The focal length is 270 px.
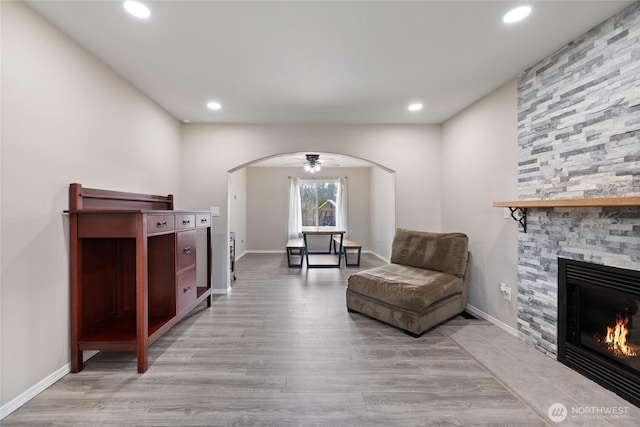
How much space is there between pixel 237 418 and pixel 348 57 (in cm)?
260

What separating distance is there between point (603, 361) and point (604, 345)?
0.12 metres

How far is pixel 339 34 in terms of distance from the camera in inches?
74.5

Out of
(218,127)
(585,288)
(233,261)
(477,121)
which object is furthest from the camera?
(233,261)

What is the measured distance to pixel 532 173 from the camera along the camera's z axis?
92.9 inches

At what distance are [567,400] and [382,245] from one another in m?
4.78

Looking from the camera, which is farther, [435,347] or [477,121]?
[477,121]

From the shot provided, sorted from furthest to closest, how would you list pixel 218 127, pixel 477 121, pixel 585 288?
pixel 218 127 > pixel 477 121 > pixel 585 288

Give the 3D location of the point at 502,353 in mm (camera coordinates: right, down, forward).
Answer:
(1506, 1155, 2234)

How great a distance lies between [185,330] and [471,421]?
2.48 m

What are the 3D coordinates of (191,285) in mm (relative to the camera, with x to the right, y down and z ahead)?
(-1354, 759, 2854)

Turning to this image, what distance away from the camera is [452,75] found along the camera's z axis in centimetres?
248

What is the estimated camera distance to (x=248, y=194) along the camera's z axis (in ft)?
24.7

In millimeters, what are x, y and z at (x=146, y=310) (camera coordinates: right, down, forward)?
(-1292, 722, 2016)

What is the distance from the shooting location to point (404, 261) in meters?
3.49

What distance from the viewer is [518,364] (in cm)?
207

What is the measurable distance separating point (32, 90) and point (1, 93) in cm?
19

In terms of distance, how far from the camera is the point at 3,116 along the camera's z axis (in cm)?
154

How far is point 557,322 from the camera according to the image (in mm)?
2121

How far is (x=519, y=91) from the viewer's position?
8.14 ft

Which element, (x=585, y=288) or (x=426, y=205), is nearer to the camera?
(x=585, y=288)

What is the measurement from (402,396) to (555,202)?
65.6 inches

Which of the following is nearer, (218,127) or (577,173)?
(577,173)
